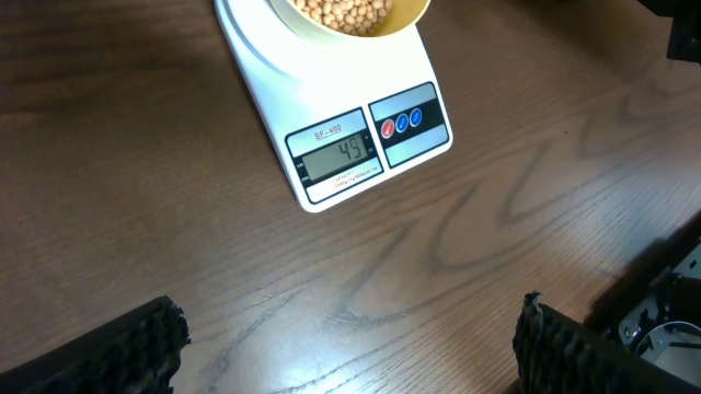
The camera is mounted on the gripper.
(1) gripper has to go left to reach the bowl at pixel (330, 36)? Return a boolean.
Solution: True
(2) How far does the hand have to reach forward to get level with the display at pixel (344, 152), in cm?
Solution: It's 19.3 centimetres.
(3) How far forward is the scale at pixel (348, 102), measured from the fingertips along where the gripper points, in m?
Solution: 0.207 metres forward.
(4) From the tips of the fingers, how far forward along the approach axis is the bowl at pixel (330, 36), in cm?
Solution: I'd say 16.4 centimetres.
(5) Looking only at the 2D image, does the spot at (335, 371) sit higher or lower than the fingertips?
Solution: In the 2D image, the spot at (335, 371) appears lower than the fingertips.
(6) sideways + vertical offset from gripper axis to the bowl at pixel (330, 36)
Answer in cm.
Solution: It's 1.4 centimetres left and 6.5 centimetres up.
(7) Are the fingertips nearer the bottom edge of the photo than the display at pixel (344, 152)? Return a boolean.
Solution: True.
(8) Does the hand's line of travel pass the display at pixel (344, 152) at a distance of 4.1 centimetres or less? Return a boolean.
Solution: True
